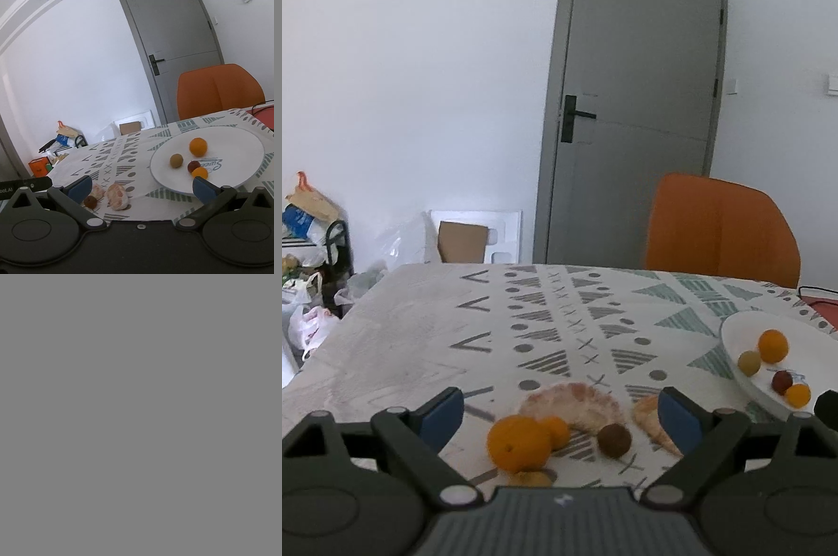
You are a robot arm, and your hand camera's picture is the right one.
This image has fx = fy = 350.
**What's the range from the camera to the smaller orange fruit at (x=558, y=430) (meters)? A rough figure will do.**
about 0.24 m

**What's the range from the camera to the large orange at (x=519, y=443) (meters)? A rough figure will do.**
about 0.21 m

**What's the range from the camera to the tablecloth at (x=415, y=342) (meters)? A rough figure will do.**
about 0.34 m

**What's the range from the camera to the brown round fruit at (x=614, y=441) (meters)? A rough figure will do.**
about 0.24 m

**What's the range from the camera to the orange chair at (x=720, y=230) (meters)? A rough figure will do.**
about 0.84 m

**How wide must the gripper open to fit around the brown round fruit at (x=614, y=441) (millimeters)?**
about 25 mm

